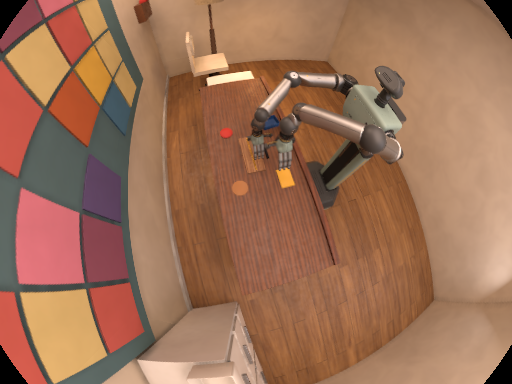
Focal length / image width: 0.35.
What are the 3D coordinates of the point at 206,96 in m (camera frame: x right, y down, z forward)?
(-0.432, -0.834, 1.376)

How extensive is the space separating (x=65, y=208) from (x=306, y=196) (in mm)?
1281

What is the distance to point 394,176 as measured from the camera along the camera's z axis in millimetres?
2129

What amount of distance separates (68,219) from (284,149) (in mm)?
977

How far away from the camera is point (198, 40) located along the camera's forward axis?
6.848 feet

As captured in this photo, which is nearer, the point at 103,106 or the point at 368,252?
the point at 103,106

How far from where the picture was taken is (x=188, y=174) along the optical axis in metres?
1.965

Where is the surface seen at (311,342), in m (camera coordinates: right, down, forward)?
(0.603, 1.636, 1.403)

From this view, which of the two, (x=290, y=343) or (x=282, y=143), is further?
(x=290, y=343)

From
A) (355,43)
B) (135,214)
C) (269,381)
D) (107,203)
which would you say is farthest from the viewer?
(355,43)

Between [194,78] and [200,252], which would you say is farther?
[194,78]

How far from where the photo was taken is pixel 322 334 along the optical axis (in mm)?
1436

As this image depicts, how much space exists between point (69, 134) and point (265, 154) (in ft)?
3.830

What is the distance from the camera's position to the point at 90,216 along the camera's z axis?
1.906 ft

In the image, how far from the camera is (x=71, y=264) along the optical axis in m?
0.375

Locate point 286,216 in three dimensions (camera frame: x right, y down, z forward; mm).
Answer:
(185, 148, 1069)

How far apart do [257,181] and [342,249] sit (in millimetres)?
1343

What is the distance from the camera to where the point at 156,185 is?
1.612m

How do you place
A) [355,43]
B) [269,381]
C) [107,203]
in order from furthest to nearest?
1. [355,43]
2. [269,381]
3. [107,203]

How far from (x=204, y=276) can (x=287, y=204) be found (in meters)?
1.171

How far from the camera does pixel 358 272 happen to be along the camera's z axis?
5.514 ft

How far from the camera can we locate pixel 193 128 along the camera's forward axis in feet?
7.167

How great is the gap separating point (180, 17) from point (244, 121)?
2.314 meters
